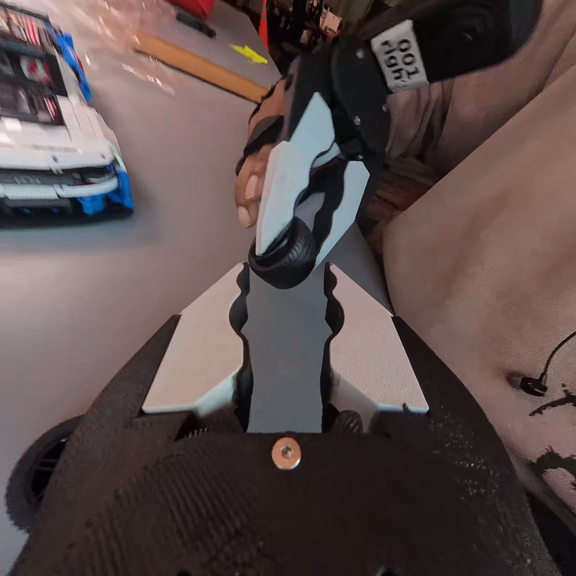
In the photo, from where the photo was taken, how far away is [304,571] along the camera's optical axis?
37 mm

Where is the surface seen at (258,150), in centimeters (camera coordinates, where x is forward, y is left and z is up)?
(16.7, 2.0, 9.5)

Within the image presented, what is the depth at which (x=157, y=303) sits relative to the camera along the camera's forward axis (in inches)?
7.03

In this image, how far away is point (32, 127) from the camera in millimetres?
168

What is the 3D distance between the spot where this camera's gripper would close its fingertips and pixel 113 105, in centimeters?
35.0

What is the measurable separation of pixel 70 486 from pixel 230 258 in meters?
0.198

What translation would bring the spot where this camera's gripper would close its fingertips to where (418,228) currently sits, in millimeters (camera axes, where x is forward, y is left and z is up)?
(104, -138, 49)

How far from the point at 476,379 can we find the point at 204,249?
260 mm

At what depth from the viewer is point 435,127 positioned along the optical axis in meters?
0.301

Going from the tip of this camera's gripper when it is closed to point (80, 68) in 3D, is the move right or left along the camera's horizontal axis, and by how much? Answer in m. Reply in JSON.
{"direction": "left", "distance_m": 0.219}

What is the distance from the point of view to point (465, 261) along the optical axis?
206 millimetres

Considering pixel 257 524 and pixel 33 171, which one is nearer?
pixel 257 524

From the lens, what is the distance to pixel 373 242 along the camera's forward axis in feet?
1.190

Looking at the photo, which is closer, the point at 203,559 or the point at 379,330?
the point at 203,559

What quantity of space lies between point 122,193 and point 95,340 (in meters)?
0.129

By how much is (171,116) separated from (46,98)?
0.633 feet

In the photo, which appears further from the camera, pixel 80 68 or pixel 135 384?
pixel 80 68

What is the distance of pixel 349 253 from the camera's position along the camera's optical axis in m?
0.319

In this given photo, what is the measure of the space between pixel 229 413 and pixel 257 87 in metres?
0.649

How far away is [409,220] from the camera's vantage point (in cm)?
27.3

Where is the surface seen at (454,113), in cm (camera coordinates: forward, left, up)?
(28.1, -19.3, 20.2)

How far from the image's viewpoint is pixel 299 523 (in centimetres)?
4.1

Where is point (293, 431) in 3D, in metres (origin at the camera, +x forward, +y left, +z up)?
(0.161, -0.004, -0.096)

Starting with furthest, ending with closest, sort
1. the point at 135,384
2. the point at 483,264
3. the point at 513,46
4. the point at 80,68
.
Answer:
the point at 80,68, the point at 483,264, the point at 513,46, the point at 135,384

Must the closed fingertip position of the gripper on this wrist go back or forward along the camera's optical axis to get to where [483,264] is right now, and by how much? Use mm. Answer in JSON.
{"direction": "forward", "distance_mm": 42}

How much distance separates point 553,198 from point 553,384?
0.410 feet

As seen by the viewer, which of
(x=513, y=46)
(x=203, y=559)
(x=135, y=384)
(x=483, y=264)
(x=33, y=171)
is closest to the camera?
(x=203, y=559)
